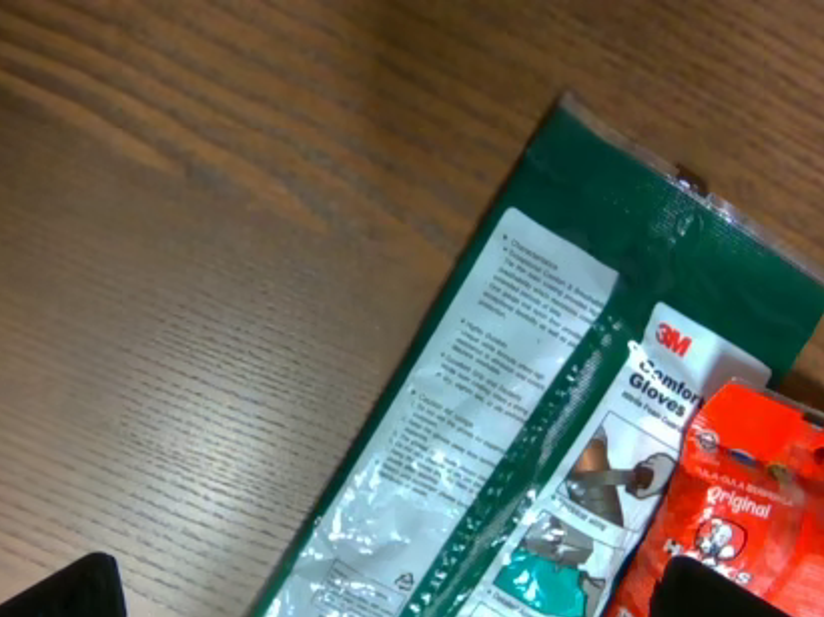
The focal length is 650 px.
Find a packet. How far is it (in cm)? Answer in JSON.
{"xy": [622, 299], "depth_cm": 25.1}
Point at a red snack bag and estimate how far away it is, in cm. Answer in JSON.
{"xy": [794, 507], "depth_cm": 24.9}
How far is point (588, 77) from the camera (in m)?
0.24
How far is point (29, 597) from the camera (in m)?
0.08
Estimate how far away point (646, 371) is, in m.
0.25
